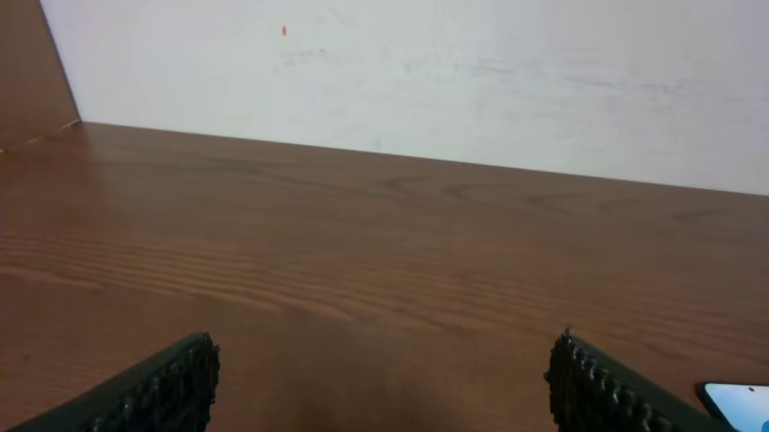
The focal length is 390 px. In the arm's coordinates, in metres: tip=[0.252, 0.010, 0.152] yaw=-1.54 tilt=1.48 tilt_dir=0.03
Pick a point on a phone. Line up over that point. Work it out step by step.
Phone: pixel (735, 402)
Where the gripper would land: below the image
Gap right in the image ≈ 0.257 m
Gap up in the image ≈ 0.101 m
Image right, in the arm's axes = (cos(yaw), sin(yaw)) = (cos(-1.54), sin(-1.54)) = (0.031, -1.000)
Image up, in the arm's axes = (-sin(yaw), cos(yaw)) = (1.000, 0.031)
Move = gap right × image right + gap up × image up = 0.257 × (0.031, -1.000) + 0.101 × (1.000, 0.031) = (0.109, -0.254) m
New position = tip + move = (0.252, 0.010) + (0.109, -0.254) = (0.361, -0.244) m
Distance to move = √(0.109² + (-0.254)²) = 0.276 m
Lined up to begin with (within 0.02 m)? 0.276 ≥ 0.02, so no
